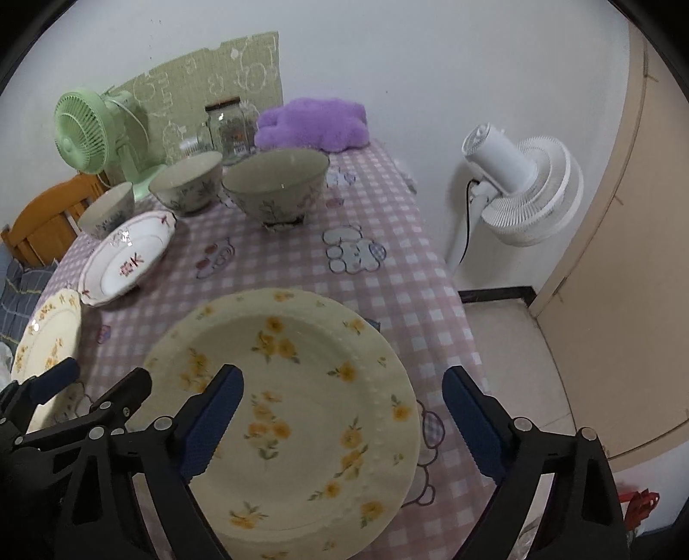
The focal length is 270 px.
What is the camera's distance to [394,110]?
1.618ft

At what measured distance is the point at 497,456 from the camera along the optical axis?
0.061 meters

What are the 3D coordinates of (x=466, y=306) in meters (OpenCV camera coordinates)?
(0.564, 0.051, 1.119)

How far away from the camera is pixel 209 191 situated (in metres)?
0.325

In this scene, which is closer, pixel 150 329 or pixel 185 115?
pixel 150 329

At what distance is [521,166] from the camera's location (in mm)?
400

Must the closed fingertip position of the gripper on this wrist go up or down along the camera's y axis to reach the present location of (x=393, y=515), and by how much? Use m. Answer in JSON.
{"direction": "down", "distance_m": 0.083}

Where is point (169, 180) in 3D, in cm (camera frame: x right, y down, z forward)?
(-28.1, -18.6, 33.4)

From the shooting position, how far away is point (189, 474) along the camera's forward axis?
0.058 meters

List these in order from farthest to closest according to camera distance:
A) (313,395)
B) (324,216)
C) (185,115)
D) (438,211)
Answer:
(438,211) → (185,115) → (324,216) → (313,395)

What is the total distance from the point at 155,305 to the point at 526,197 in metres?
0.644

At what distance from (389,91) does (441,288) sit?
0.494m

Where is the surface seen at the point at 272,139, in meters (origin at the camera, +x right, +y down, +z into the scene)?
(-0.137, -0.307, 0.446)

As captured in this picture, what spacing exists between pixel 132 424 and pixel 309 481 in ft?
0.442

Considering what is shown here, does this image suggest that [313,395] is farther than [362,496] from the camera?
Yes

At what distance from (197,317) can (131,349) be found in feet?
0.357

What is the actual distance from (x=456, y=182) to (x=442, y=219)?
13.1 cm

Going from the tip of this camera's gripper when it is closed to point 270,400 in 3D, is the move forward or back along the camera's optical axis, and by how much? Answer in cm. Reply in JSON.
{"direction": "forward", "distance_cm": 4.7}

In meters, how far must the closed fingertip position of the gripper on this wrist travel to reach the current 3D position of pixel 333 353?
0.052

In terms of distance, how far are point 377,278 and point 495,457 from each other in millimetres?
206

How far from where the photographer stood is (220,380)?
95mm

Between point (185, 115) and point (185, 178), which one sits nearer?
point (185, 178)

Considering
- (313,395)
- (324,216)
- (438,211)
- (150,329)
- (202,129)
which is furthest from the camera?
(438,211)

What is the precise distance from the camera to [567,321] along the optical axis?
82.6cm

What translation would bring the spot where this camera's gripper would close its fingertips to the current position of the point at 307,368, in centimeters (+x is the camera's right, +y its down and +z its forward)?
(-2.6, 1.7, 5.8)

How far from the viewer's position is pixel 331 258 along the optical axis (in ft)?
0.904

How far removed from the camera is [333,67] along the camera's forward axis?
40.7 cm
